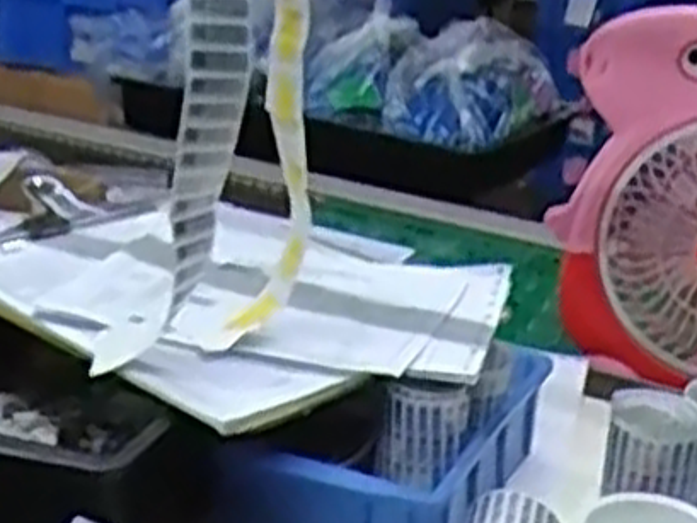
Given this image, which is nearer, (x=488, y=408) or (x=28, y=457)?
(x=28, y=457)

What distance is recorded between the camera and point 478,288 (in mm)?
679

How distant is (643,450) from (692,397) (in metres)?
0.055

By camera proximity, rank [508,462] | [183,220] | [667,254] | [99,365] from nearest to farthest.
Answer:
[183,220] → [99,365] → [508,462] → [667,254]

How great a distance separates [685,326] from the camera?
858 millimetres

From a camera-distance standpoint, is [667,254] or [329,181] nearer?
[667,254]

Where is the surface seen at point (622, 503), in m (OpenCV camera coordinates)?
(0.128, 0.113, 0.558)

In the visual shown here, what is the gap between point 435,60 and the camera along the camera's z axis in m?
1.467

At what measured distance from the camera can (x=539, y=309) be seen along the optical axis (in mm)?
1046

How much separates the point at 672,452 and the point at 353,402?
16.1 cm

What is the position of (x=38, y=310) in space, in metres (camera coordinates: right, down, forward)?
(-0.164, 0.026, 0.647)

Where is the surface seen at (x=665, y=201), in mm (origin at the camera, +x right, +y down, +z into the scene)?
(226, -43, 849)

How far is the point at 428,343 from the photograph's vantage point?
0.621m

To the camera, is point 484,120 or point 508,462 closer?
point 508,462

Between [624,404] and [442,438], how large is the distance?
0.097 meters

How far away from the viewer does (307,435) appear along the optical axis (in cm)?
59.6

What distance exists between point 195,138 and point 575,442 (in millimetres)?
350

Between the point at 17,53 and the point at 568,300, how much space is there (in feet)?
5.323

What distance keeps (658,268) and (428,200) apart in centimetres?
60.7

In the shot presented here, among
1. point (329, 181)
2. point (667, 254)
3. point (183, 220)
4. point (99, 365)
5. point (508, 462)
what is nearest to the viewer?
point (183, 220)

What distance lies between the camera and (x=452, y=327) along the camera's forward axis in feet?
2.131

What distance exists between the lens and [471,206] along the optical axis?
4.911ft

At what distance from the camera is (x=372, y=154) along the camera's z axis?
131.4cm
